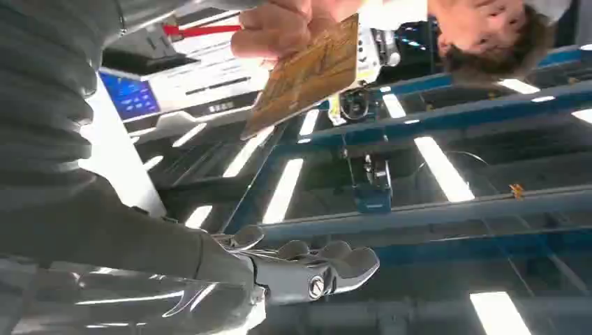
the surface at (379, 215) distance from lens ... 2.28 metres.
